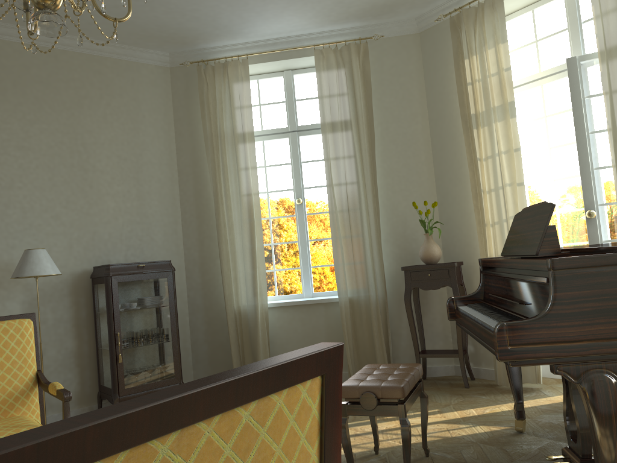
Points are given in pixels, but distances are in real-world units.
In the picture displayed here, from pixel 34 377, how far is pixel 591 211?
159 inches

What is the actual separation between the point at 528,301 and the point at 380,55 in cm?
368

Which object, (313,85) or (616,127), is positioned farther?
(313,85)

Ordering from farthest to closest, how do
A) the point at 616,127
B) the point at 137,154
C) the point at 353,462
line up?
the point at 137,154 > the point at 616,127 > the point at 353,462

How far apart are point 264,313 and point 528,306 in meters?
3.23

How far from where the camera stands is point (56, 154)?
5015 mm

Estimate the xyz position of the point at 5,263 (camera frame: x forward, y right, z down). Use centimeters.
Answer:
(466, -264, 28)

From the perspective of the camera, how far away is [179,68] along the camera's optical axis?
229 inches

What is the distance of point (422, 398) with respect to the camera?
3.25 meters

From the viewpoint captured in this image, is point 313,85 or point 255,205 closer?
point 255,205

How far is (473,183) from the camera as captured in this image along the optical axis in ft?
16.0

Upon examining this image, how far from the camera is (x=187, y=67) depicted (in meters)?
5.80

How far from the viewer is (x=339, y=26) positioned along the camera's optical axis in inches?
214

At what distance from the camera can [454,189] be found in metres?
5.23

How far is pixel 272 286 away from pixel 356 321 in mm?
1070

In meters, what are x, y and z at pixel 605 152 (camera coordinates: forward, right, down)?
(4.21, 2.34, -0.62)

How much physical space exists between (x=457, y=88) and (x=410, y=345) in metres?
2.52

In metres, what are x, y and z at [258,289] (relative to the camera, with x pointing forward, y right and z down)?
(5.30, -0.50, 0.57)

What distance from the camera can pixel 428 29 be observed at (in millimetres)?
5423

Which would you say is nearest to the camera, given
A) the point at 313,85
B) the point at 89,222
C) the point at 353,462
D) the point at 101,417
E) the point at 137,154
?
the point at 101,417

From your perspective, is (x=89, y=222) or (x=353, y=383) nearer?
(x=353, y=383)

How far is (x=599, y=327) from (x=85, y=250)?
4411 millimetres

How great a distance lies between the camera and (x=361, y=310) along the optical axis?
5.28m
